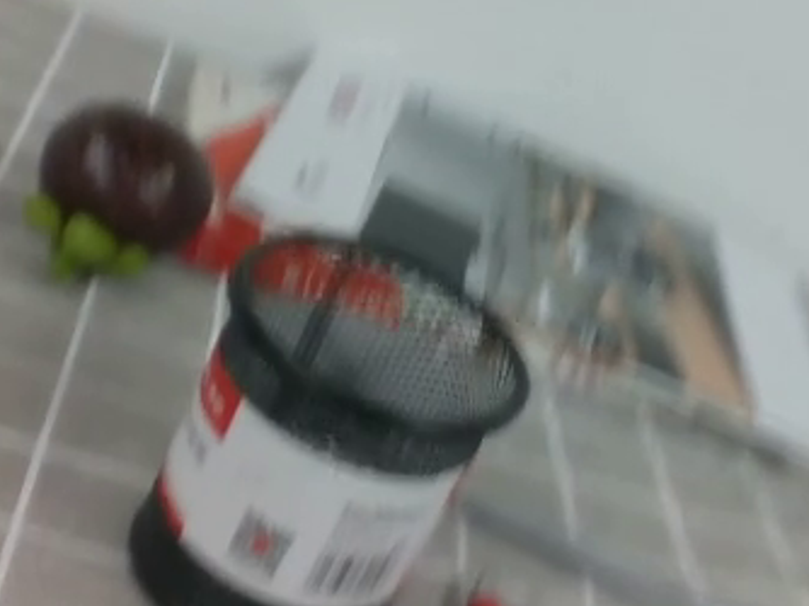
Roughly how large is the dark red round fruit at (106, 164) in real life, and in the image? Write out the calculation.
True size ≈ 6.3 cm
Edges: (50, 139), (209, 210)
Apparent size = √((209 − 50)² + (210 − 139)²) = 174 px
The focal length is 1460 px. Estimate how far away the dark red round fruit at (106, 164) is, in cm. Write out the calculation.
Distance from the camera = focal length × true size / apparent size = 1460 × 6.3 / 174 = 52.9 cm
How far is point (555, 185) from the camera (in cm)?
74.0
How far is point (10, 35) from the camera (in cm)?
68.4
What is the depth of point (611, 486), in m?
0.56
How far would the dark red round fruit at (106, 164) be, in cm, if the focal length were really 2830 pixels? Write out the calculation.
Distance from the camera = focal length × true size / apparent size = 2830 × 6.3 / 174 = 102.5 cm
